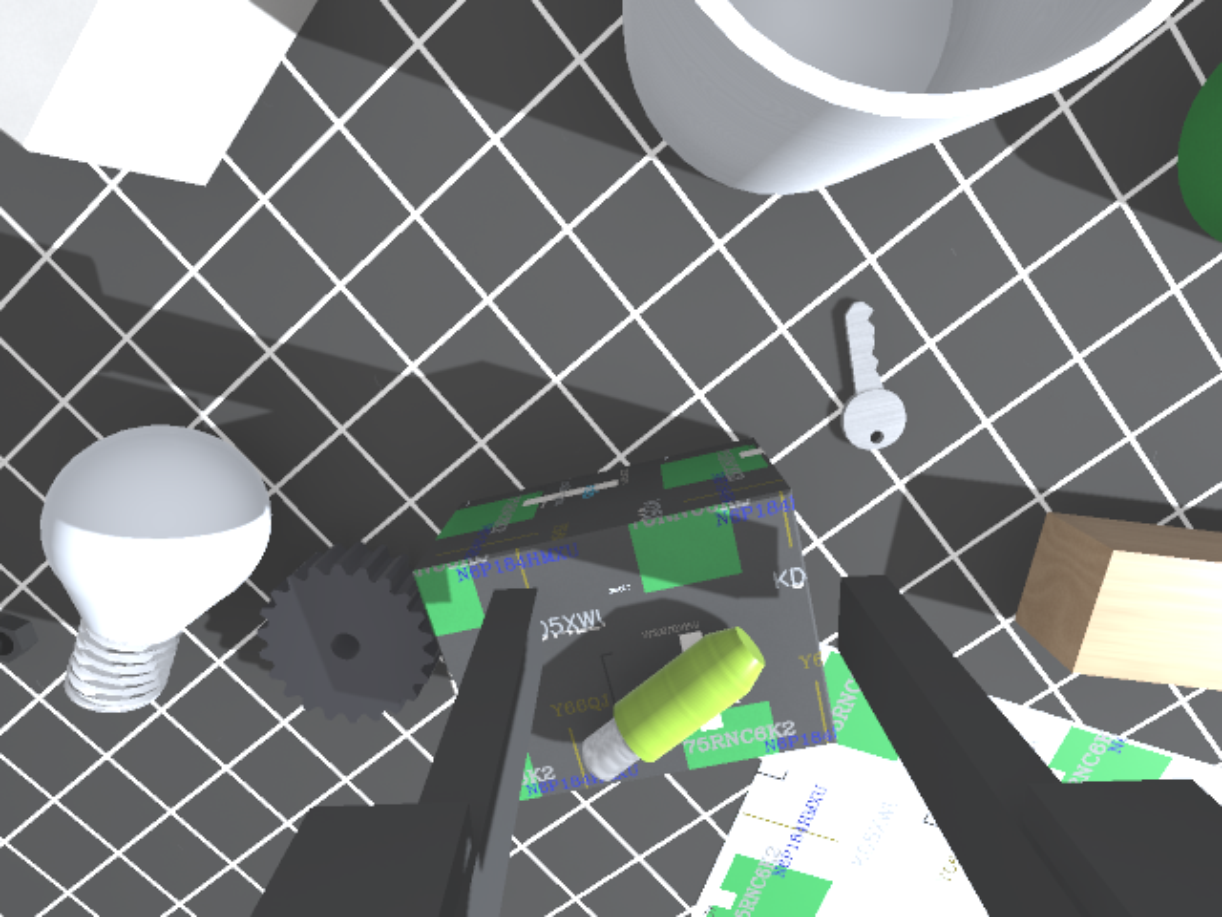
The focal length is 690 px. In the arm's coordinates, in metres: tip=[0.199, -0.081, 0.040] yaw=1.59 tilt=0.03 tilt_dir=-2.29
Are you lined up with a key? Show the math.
Key: at (867, 388)
Going straight down, the gripper lands at: (684, 589)
Error right in the picture ~ 0.058 m
Error up in the picture ~ 0.038 m
Picture right, in the arm's axes = (cos(yaw), sin(yaw)) = (cos(1.59), sin(1.59)) = (-0.019, 1.000)
Picture up, in the arm's axes = (-sin(yaw), cos(yaw)) = (-1.000, -0.019)
Move = error right * picture right + error up * picture up = 0.058 * (-0.019, 1.000) + 0.038 * (-1.000, -0.019) = (-0.039, 0.057) m
Goal = tip + move = (0.199, -0.081) + (-0.039, 0.057) = (0.160, -0.024) m
Distance to move = sqrt((-0.039)**2 + 0.057**2) = 0.069 m
Lined up (within 0.02 m)? 0.069 >= 0.02, so no
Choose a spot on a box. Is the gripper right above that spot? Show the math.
Box: at (640, 602)
Going straight down, the gripper lands at: (684, 589)
Error right in the picture ~ -0.011 m
Error up in the picture ~ -0.004 m
Picture right, in the arm's axes = (cos(yaw), sin(yaw)) = (cos(1.59), sin(1.59)) = (-0.019, 1.000)
Picture up, in the arm's axes = (-sin(yaw), cos(yaw)) = (-1.000, -0.019)
Move = error right * picture right + error up * picture up = -0.011 * (-0.019, 1.000) + (-0.004) * (-1.000, -0.019) = (0.004, -0.011) m
Goal = tip + move = (0.199, -0.081) + (0.004, -0.011) = (0.203, -0.092) m
Distance to move = sqrt(0.004**2 + (-0.011)**2) = 0.012 m
Lined up (within 0.02 m)? 0.012 < 0.02, so yes
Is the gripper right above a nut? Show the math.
Nut: at (18, 637)
Going straight down, the gripper lands at: (684, 589)
Error right in the picture ~ -0.217 m
Error up in the picture ~ -0.033 m
Picture right, in the arm's axes = (cos(yaw), sin(yaw)) = (cos(1.59), sin(1.59)) = (-0.019, 1.000)
Picture up, in the arm's axes = (-sin(yaw), cos(yaw)) = (-1.000, -0.019)
Move = error right * picture right + error up * picture up = -0.217 * (-0.019, 1.000) + (-0.033) * (-1.000, -0.019) = (0.037, -0.216) m
Goal = tip + move = (0.199, -0.081) + (0.037, -0.216) = (0.236, -0.297) m
Distance to move = sqrt(0.037**2 + (-0.216)**2) = 0.219 m
Lined up (within 0.02 m)? 0.219 >= 0.02, so no
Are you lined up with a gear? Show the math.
Gear: at (358, 608)
Going straight down, the gripper lands at: (684, 589)
Error right in the picture ~ -0.096 m
Error up in the picture ~ -0.020 m
Picture right, in the arm's axes = (cos(yaw), sin(yaw)) = (cos(1.59), sin(1.59)) = (-0.019, 1.000)
Picture up, in the arm's axes = (-sin(yaw), cos(yaw)) = (-1.000, -0.019)
Move = error right * picture right + error up * picture up = -0.096 * (-0.019, 1.000) + (-0.020) * (-1.000, -0.019) = (0.022, -0.096) m
Goal = tip + move = (0.199, -0.081) + (0.022, -0.096) = (0.221, -0.177) m
Distance to move = sqrt(0.022**2 + (-0.096)**2) = 0.098 m
Lined up (within 0.02 m)? 0.098 >= 0.02, so no
